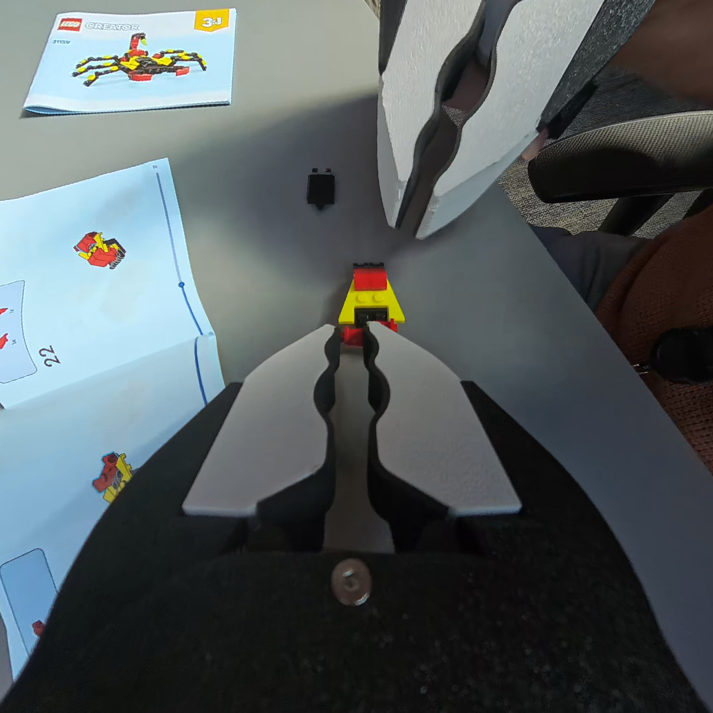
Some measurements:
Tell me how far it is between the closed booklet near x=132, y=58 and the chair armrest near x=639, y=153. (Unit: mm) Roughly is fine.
around 463 millimetres
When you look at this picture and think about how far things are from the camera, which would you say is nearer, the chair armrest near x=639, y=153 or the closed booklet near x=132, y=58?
the closed booklet
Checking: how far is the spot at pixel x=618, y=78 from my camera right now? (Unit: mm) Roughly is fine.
around 1259 millimetres
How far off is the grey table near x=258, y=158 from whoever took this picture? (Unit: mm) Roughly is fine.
around 211 millimetres
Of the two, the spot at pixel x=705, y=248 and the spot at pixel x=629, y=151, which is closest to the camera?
the spot at pixel x=705, y=248
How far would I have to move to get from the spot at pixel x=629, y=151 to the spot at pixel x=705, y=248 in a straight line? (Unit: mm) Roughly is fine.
around 191 millimetres
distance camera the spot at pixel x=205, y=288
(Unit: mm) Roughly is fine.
around 182 millimetres
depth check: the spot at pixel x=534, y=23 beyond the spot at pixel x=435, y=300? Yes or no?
no
